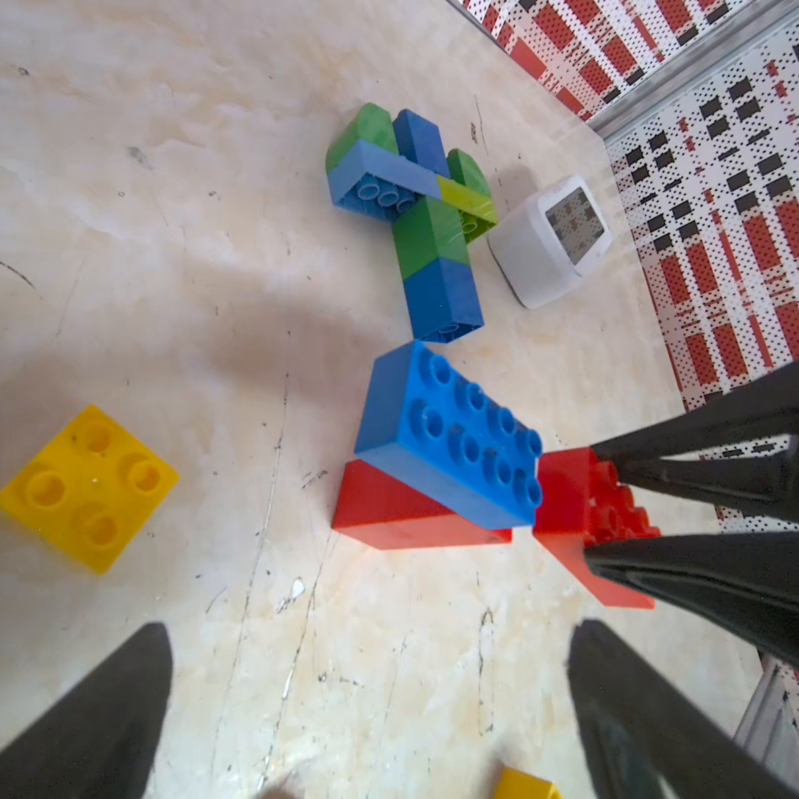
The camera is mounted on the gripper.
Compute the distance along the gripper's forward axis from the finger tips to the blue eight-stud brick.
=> 49 millimetres
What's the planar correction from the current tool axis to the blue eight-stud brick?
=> right by 24 millimetres; up by 16 millimetres
